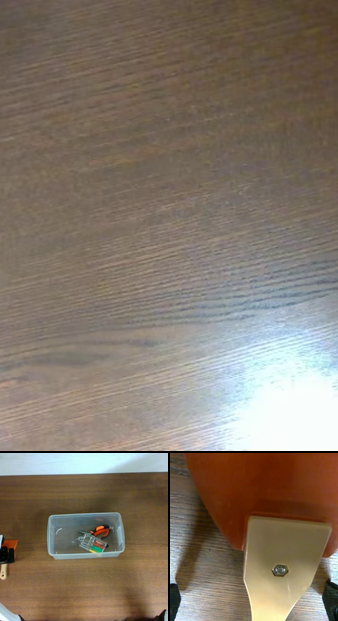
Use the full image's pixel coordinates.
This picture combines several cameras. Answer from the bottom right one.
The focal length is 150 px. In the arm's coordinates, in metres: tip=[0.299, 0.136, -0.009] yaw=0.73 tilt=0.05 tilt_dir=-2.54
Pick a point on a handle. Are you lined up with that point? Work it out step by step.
Handle: pixel (282, 575)
Going straight down, the gripper lands at: (251, 590)
Gap right in the image ≈ 0.016 m
Gap up in the image ≈ 0.025 m
Image right, in the arm's axes = (cos(yaw), sin(yaw)) = (cos(0.73), sin(0.73)) = (0.745, 0.667)
Image up, in the arm's axes = (-sin(yaw), cos(yaw)) = (-0.667, 0.745)
Move = gap right × image right + gap up × image up = 0.016 × (0.745, 0.667) + 0.025 × (-0.667, 0.745) = (-0.005, 0.029) m
Goal = tip + move = (0.299, 0.136) + (-0.005, 0.029) = (0.294, 0.165) m
Distance to move = √((-0.005)² + 0.029²) = 0.029 m
Lined up (within 0.02 m)? 0.029 ≥ 0.02, so no
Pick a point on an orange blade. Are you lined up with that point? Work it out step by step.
Orange blade: pixel (289, 485)
Going straight down, the gripper lands at: (251, 590)
Gap right in the image ≈ 0.015 m
Gap up in the image ≈ 0.065 m
Image right, in the arm's axes = (cos(yaw), sin(yaw)) = (cos(0.73), sin(0.73)) = (0.745, 0.667)
Image up, in the arm's axes = (-sin(yaw), cos(yaw)) = (-0.667, 0.745)
Move = gap right × image right + gap up × image up = 0.015 × (0.745, 0.667) + 0.065 × (-0.667, 0.745) = (-0.032, 0.058) m
Goal = tip + move = (0.299, 0.136) + (-0.032, 0.058) = (0.267, 0.194) m
Distance to move = √((-0.032)² + 0.058²) = 0.066 m
Lined up (within 0.02 m)? 0.066 ≥ 0.02, so no
